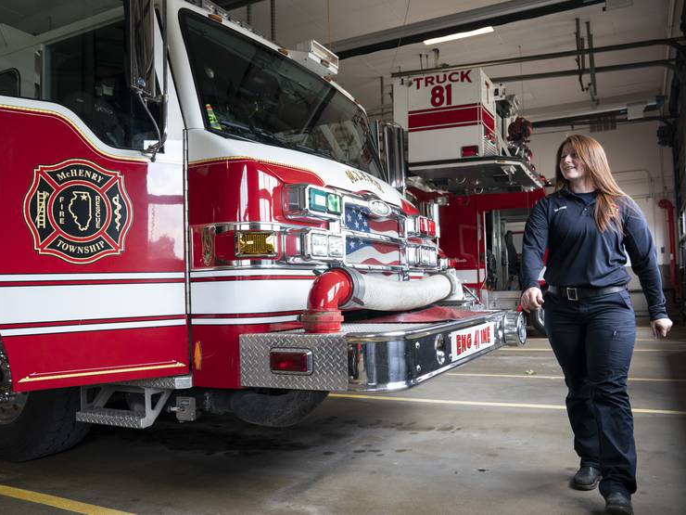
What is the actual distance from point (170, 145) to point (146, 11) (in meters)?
0.69

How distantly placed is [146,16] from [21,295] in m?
1.33

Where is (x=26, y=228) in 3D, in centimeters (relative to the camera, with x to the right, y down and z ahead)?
(-141, -13, 287)

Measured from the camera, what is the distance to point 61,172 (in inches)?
117

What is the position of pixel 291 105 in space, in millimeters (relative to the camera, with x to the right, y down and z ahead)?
(-337, -996, 4197)

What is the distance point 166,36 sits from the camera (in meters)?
3.28

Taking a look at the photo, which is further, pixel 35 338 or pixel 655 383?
pixel 655 383

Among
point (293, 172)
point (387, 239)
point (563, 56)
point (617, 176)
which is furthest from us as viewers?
point (617, 176)

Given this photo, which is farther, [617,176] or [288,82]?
[617,176]

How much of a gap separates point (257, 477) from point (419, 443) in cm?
117

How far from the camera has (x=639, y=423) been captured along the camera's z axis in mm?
4486

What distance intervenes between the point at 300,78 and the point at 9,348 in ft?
8.41

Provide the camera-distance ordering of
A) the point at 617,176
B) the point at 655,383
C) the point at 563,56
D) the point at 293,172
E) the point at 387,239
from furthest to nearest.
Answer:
the point at 617,176, the point at 563,56, the point at 655,383, the point at 387,239, the point at 293,172

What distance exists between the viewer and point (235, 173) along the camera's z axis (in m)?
3.11

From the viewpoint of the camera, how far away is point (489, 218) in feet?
35.9

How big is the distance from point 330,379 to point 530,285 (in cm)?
106

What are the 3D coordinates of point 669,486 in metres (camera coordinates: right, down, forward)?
(1.64, 1.15, 3.18)

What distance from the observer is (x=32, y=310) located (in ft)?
9.37

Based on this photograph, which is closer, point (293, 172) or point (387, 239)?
point (293, 172)

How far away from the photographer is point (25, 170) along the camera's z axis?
2.90m

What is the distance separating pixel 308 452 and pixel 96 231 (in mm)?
1911

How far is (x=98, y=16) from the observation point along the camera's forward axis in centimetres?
337

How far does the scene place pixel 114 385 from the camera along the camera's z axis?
3350 mm
